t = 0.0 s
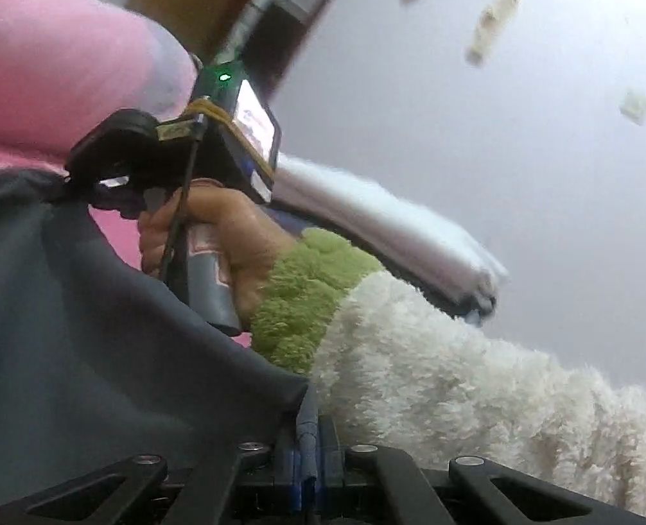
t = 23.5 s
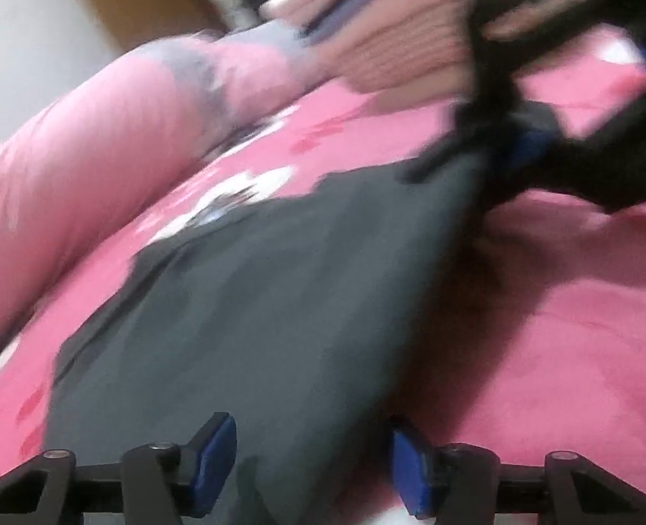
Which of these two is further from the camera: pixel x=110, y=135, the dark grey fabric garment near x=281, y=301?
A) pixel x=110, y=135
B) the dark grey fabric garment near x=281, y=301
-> A)
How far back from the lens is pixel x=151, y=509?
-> 0.2 feet
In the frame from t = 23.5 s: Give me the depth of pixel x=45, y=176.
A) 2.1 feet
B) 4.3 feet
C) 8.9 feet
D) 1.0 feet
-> A)
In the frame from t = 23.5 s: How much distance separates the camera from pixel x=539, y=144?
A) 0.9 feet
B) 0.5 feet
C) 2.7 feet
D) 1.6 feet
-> B)
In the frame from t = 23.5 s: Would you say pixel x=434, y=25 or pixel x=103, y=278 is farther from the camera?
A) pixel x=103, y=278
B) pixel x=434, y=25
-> A)
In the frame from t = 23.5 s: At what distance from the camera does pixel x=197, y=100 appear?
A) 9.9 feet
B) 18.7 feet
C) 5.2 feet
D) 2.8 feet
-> D)
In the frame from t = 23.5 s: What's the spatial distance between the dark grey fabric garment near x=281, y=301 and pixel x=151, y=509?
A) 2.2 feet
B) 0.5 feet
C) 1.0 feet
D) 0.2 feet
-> B)
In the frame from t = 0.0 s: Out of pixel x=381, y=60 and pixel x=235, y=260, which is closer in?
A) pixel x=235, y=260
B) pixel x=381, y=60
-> A)
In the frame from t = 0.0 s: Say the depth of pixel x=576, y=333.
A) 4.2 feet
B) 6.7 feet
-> A)
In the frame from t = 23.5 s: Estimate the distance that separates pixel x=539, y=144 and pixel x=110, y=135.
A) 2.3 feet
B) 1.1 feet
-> A)
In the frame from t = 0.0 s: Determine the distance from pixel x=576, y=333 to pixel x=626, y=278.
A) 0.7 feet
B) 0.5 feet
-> A)
